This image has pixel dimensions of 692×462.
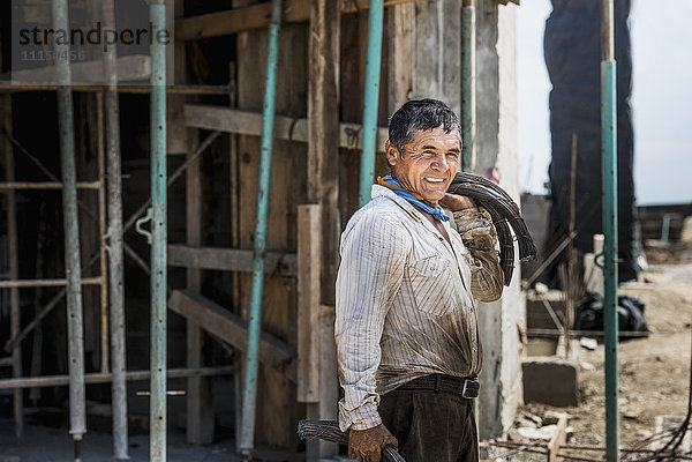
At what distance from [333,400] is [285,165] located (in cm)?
160

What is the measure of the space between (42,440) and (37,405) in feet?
2.90

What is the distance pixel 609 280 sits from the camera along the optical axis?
4.69 m

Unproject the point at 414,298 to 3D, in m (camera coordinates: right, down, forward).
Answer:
(0.23, 0.22, 2.50)

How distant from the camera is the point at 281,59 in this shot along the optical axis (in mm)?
5172

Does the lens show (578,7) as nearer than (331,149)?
No

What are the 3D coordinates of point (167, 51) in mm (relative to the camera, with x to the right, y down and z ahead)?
(-1295, -1304, 5516)

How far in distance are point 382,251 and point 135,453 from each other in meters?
3.77

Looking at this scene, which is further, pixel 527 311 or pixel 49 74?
pixel 527 311

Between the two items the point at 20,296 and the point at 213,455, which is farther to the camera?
the point at 20,296

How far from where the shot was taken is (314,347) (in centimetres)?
472

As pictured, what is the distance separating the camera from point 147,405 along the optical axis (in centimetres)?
634

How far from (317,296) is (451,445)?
223 centimetres

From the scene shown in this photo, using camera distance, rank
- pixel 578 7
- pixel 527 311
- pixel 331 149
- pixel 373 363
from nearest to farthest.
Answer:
pixel 373 363 → pixel 331 149 → pixel 527 311 → pixel 578 7

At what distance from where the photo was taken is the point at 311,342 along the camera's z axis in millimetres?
4723

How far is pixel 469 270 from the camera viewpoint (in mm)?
2783

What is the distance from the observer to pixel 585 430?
6.48 m

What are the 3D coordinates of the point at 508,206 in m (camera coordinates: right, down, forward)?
(0.62, -0.10, 2.92)

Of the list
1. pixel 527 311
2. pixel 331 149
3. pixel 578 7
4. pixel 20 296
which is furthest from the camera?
pixel 578 7

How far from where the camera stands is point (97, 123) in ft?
17.9

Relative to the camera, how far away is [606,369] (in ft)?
15.8

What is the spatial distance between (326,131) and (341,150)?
242 mm

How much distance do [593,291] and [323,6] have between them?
8472 millimetres
